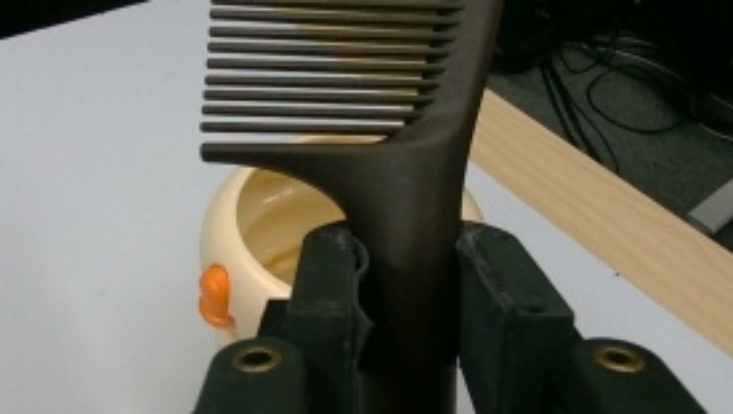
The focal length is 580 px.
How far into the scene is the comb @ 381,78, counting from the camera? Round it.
4 in.
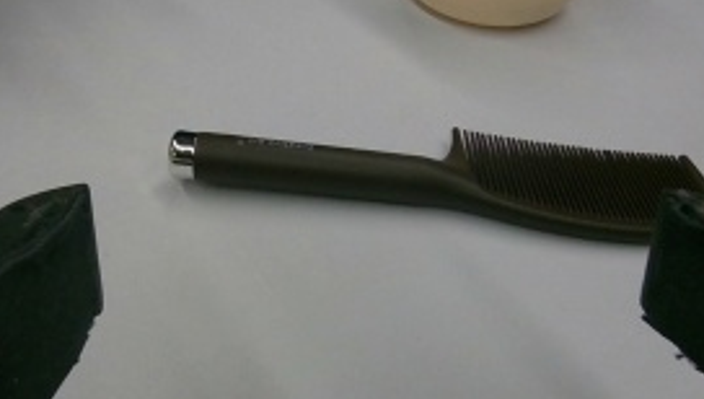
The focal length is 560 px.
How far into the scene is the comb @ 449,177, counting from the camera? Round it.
8 in.
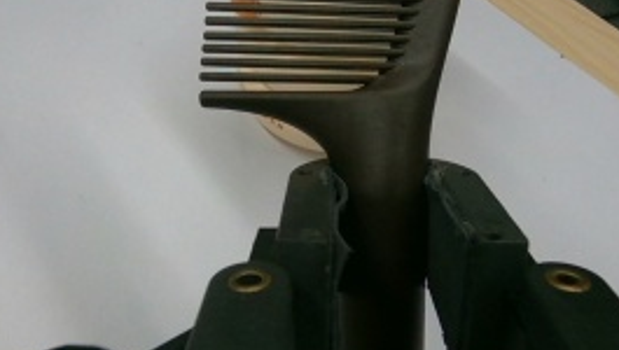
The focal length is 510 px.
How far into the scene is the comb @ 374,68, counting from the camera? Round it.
4 in.
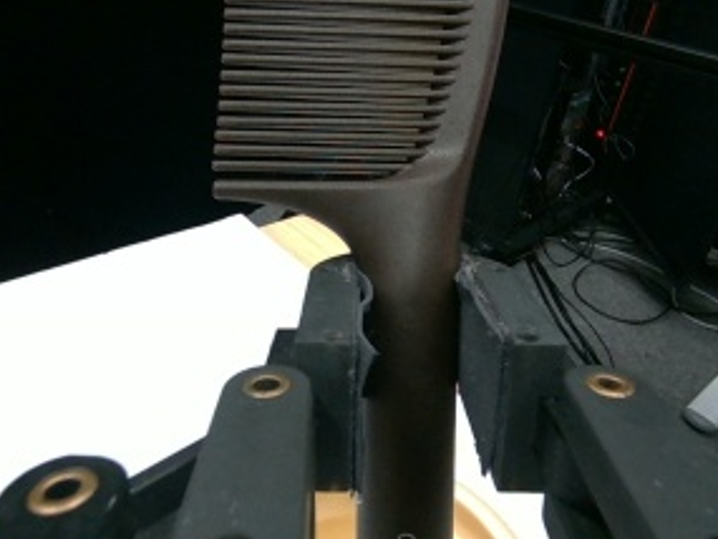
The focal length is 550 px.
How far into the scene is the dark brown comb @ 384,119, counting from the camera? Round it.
4 in.
